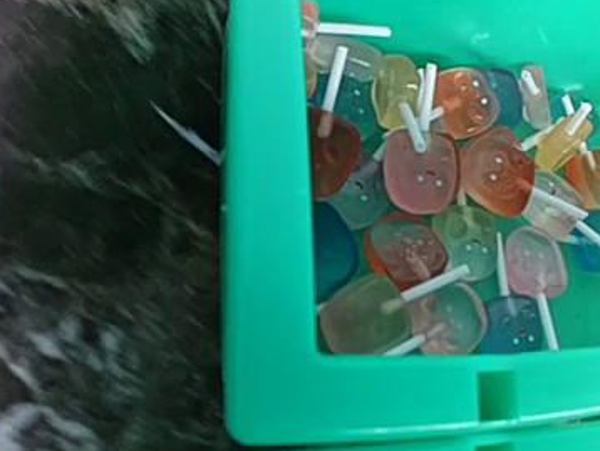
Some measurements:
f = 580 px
[INFO] proximity winner the spot at <597, 196> vs the spot at <284, 421>: The spot at <284, 421>.
[INFO] proximity winner the spot at <352, 379> vs the spot at <473, 304>: The spot at <352, 379>.
[INFO] d(the spot at <352, 379>, the spot at <176, 401>): 2.8 inches.
[INFO] the spot at <176, 401> distance from lens: 5.0 inches.
[INFO] the spot at <331, 128> depth from viewpoint: 5.7 inches.
[INFO] the spot at <493, 309> observed depth: 5.8 inches.
